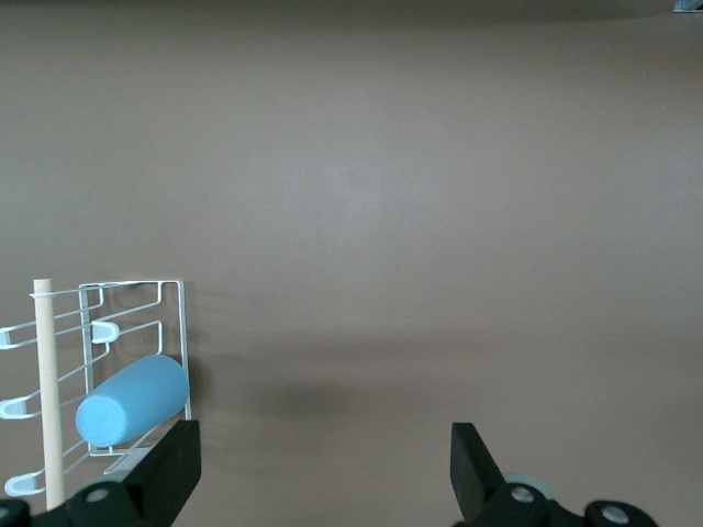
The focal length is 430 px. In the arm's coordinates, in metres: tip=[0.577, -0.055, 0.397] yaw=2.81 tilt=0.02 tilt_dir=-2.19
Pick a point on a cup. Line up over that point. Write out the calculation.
Cup: pixel (131, 400)
Going straight down, the gripper lands at: (346, 294)
Offset right in the image ~ -0.215 m
Offset up in the image ~ -0.084 m
Image right, in the arm's axes = (cos(yaw), sin(yaw)) = (cos(2.81), sin(2.81)) = (-0.946, 0.326)
Image up, in the arm's axes = (-sin(yaw), cos(yaw)) = (-0.326, -0.946)
Move = offset right * image right + offset up * image up = -0.215 * (-0.946, 0.326) + (-0.084) * (-0.326, -0.946) = (0.231, 0.009) m
Goal = tip + move = (0.577, -0.055) + (0.231, 0.009) = (0.808, -0.046) m
Distance to move = sqrt(0.231**2 + 0.009**2) = 0.231 m
Already lined up (within 0.02 m)? 0.231 >= 0.02, so no
